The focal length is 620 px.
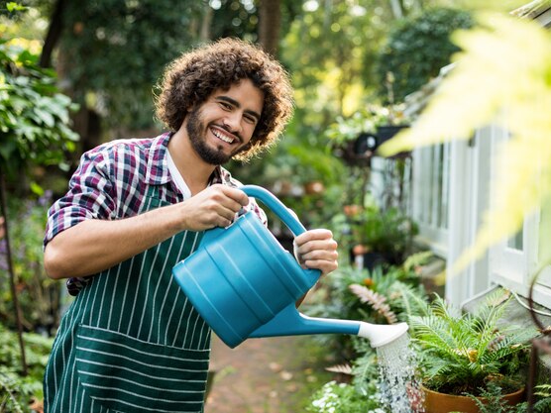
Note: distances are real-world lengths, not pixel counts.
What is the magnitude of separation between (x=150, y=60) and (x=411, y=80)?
3502 mm

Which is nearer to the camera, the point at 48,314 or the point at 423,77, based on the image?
the point at 48,314

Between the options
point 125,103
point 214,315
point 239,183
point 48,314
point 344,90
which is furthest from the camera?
point 344,90

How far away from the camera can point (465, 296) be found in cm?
396

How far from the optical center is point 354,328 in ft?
4.89

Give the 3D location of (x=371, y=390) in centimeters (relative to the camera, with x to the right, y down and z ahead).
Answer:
(42, 82, 276)

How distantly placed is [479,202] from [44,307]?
3534mm

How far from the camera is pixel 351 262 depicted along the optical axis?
623cm

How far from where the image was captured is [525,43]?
0.57m

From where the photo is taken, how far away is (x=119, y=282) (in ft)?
5.65

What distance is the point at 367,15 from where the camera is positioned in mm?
17466

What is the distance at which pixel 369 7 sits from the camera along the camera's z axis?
17.5 metres

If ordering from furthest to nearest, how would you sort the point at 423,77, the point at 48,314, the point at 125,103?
the point at 125,103 → the point at 423,77 → the point at 48,314

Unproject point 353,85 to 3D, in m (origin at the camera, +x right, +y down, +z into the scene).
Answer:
(2.49, -3.88, 20.00)

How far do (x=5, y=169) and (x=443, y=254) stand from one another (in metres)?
3.48

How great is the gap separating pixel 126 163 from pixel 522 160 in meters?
1.36

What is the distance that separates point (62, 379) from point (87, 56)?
776 centimetres

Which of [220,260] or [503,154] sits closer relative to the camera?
[503,154]

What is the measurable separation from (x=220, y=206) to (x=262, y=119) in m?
0.89

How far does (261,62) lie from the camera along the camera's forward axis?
201 cm

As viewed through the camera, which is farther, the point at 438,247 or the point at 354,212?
the point at 354,212

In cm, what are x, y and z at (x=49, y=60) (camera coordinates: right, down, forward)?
(-249, -160, 685)

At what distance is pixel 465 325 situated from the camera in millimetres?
2128
